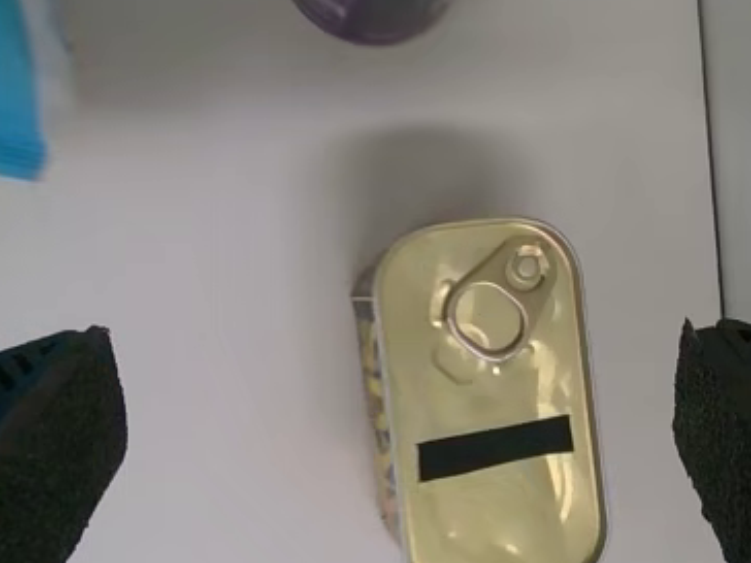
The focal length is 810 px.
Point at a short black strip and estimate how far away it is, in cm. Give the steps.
Pixel: (467, 452)
Edge pixels: (420, 463), (570, 433)
Apparent span = sqrt((570 - 420)^2 + (463 - 433)^2) = 153 px
True span ≈ 3.7 cm
Distance from the camera = focal length * true span / apparent span = 810 * 3.7 / 153 = 19.6 cm
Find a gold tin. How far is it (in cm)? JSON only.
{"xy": [471, 306], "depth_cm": 19.0}
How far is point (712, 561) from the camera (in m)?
0.283
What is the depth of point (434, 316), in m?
0.190
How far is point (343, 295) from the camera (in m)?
0.249
